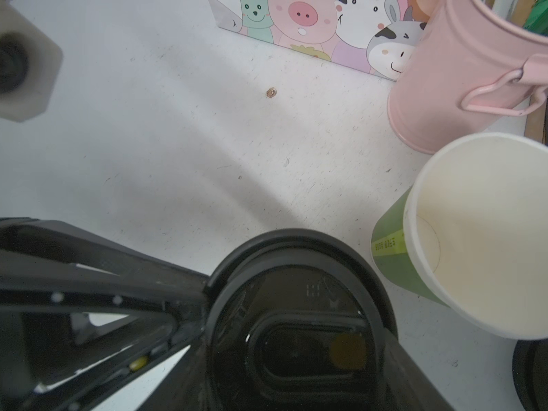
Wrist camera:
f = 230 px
For this image, determine the depth of point (x=381, y=138). [cm]

It's 22.1 cm away.

For this image, determine the depth of point (x=532, y=198). [cm]

It's 11.1 cm away.

For this image, determine the depth of point (x=79, y=108). [cm]

It's 24.3 cm away.

For this image, determine the depth of point (x=248, y=136). [cm]

It's 22.7 cm away.

For this image, determine the depth of point (x=63, y=135). [cm]

It's 23.6 cm away.

For this image, determine the depth of point (x=414, y=121). [cm]

It's 19.7 cm away.

